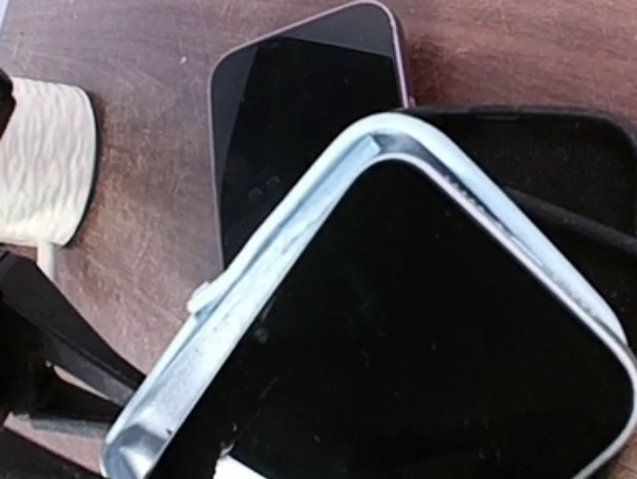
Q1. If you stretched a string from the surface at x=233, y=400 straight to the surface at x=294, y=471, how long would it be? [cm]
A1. 2 cm

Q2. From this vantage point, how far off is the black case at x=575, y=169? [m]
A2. 0.12 m

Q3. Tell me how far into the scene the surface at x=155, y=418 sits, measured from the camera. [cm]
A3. 14 cm

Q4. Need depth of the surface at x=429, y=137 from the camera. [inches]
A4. 4 in

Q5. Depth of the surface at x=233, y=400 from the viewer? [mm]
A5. 123 mm

